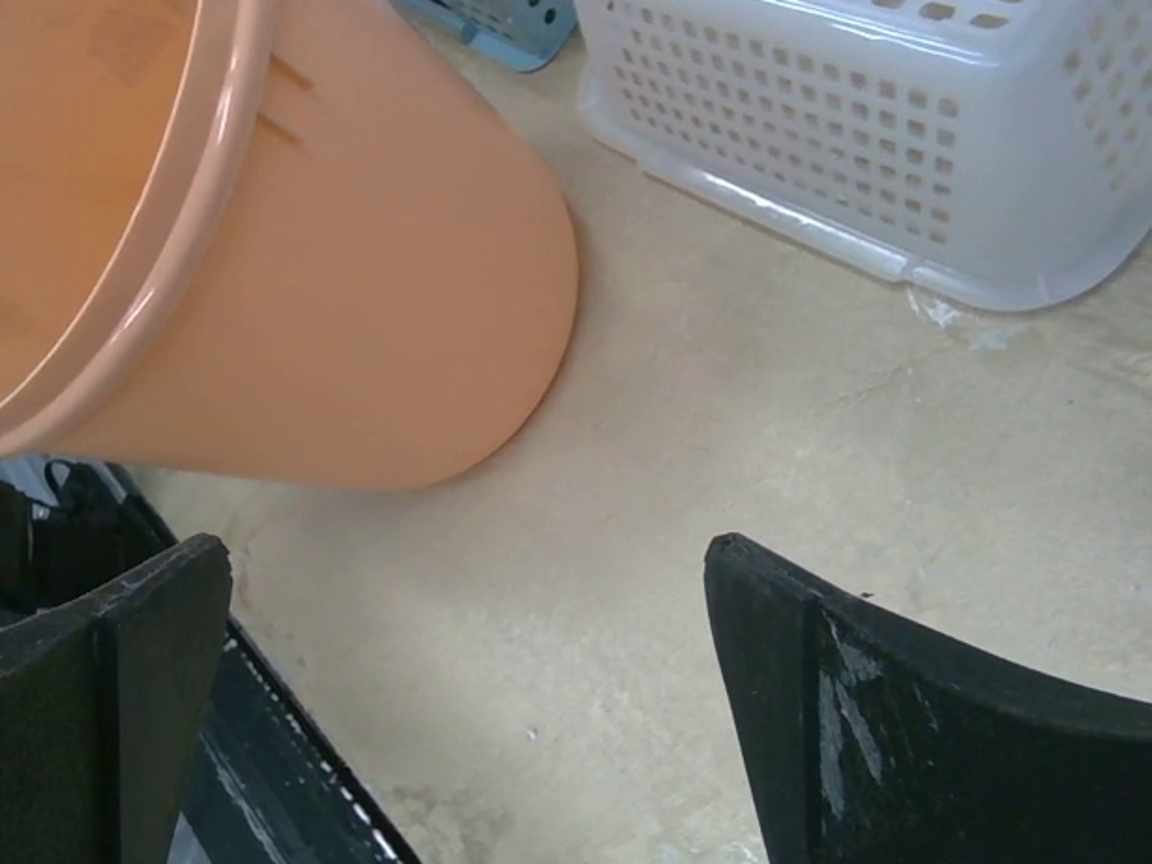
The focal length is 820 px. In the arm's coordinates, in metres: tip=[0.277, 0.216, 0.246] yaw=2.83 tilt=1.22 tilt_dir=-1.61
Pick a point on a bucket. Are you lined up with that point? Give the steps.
Bucket: at (242, 285)
Spot straight below the gripper: (806, 604)
Error right in the picture ≈ -0.105 m
Error up in the picture ≈ 0.091 m
Picture right, in the arm's axes = (cos(yaw), sin(yaw)) = (cos(2.83), sin(2.83)) = (-0.952, 0.307)
Picture up, in the arm's axes = (-sin(yaw), cos(yaw)) = (-0.307, -0.952)
Move = error right × picture right + error up × picture up = -0.105 × (-0.952, 0.307) + 0.091 × (-0.307, -0.952) = (0.072, -0.119) m
Target = tip + move = (0.277, 0.216) + (0.072, -0.119) = (0.349, 0.097) m
Distance to move = √(0.072² + (-0.119)²) = 0.139 m
Lined up (within 0.02 m)? 0.139 ≥ 0.02, so no
